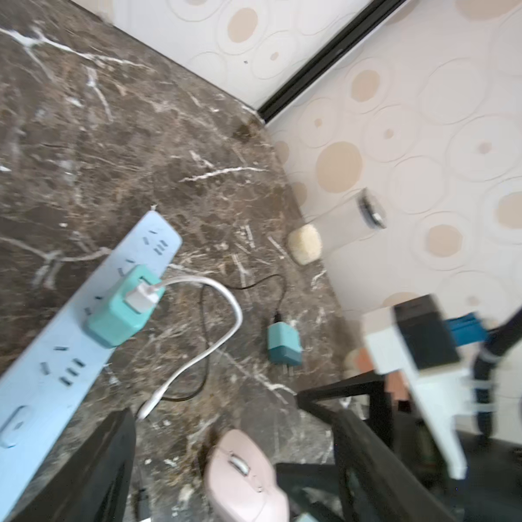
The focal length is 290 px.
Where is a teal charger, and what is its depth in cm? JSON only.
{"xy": [113, 323], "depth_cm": 18.1}
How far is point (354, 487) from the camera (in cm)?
8.1
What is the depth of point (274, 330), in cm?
38.6
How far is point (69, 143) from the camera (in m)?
0.284
